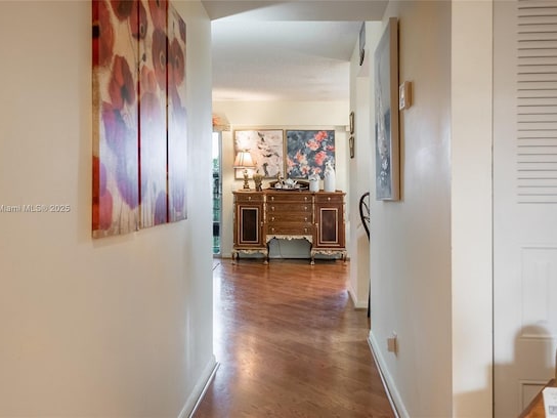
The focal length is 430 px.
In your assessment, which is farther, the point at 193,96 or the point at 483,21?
the point at 193,96

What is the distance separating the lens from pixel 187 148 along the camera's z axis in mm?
2222

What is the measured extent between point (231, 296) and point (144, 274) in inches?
127

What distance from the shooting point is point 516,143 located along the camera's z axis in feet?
4.70

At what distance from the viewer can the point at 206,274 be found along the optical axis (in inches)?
106

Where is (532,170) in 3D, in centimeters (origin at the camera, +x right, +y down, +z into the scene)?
(83, -13, 144)

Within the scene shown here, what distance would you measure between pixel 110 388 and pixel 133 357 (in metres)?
0.20

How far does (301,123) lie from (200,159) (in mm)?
5067

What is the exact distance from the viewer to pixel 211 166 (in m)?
2.90

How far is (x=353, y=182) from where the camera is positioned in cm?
469

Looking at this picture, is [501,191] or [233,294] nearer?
[501,191]

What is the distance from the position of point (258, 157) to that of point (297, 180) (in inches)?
30.8

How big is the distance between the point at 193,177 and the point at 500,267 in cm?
156

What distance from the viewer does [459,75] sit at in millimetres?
1415

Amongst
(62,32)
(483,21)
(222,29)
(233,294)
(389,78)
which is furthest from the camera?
(233,294)

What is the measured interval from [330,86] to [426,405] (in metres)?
5.19

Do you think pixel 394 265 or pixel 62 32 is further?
pixel 394 265

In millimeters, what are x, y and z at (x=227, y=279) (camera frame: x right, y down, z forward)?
(-669, 924, 5686)

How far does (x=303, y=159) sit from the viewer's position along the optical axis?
7.40 m

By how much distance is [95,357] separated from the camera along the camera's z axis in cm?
120

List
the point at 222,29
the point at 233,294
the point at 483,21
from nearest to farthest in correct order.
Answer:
1. the point at 483,21
2. the point at 222,29
3. the point at 233,294

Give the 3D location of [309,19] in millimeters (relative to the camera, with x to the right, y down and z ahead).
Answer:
(211, -1284, 2949)

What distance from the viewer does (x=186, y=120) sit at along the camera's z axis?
86.6 inches
